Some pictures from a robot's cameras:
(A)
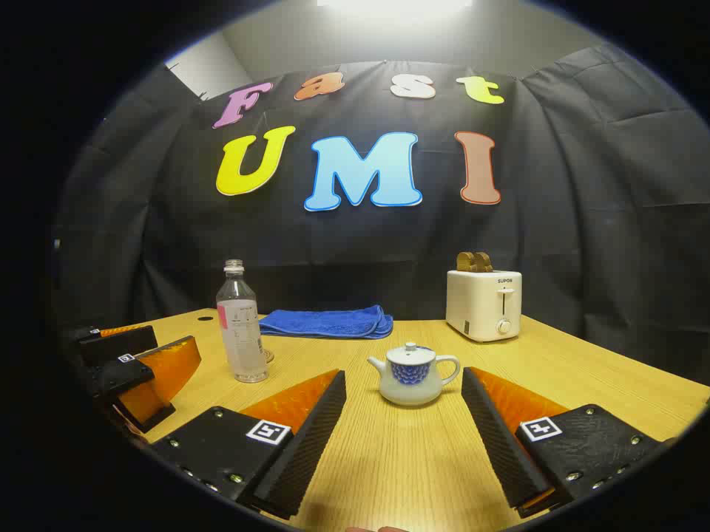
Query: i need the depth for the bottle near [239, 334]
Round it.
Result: 30 cm
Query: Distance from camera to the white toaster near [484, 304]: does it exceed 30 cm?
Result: yes
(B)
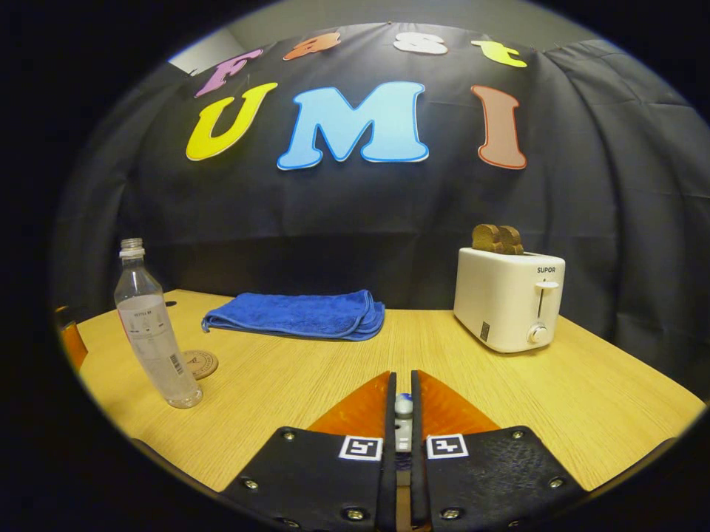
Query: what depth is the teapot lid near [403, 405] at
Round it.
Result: 9 cm
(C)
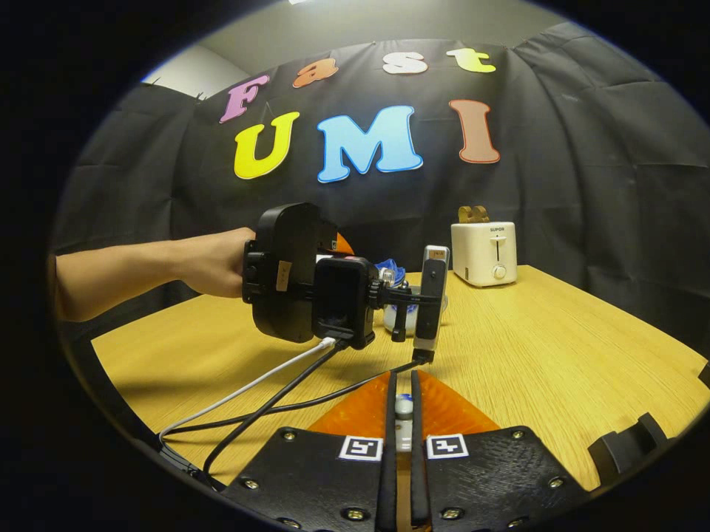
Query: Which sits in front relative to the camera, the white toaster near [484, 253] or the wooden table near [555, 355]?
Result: the wooden table
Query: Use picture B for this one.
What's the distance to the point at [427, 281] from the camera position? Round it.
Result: 50 cm
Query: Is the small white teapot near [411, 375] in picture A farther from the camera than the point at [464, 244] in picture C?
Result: no
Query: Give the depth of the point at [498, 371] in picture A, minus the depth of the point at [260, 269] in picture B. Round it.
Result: -26 cm
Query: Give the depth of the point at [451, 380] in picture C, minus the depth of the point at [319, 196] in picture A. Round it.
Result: -47 cm
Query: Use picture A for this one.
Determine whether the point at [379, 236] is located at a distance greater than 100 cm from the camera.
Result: no
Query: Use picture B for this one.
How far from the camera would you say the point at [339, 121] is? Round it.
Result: 47 cm
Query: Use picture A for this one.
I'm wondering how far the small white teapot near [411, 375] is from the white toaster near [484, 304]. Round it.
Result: 26 cm
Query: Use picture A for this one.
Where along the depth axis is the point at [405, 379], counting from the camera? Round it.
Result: 23 cm
